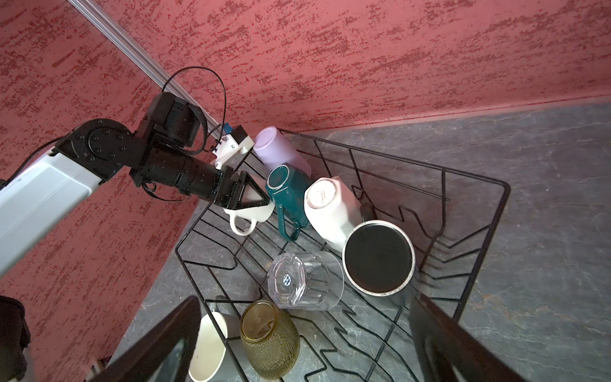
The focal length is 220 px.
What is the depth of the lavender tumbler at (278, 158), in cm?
44.7
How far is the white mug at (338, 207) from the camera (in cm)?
31.1
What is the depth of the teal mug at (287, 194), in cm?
36.7
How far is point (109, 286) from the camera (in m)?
0.605
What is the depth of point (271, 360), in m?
0.262
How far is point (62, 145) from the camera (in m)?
0.244
